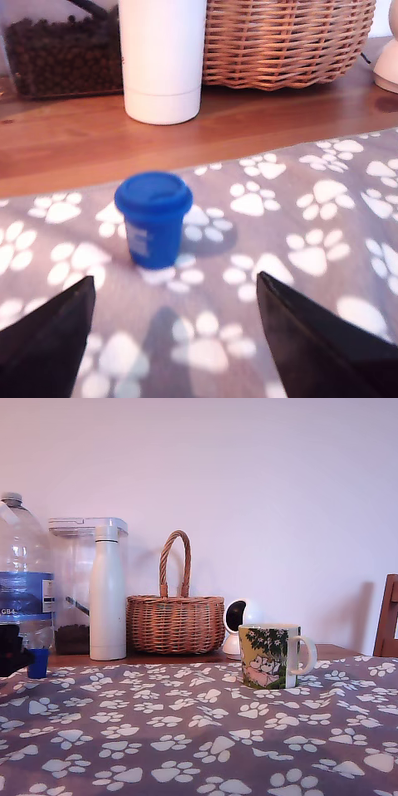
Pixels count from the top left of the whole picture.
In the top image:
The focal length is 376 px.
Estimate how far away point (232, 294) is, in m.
0.173
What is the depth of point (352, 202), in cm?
21.0
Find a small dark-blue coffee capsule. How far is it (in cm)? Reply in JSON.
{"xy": [152, 217], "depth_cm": 15.6}
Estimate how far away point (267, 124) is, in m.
0.329
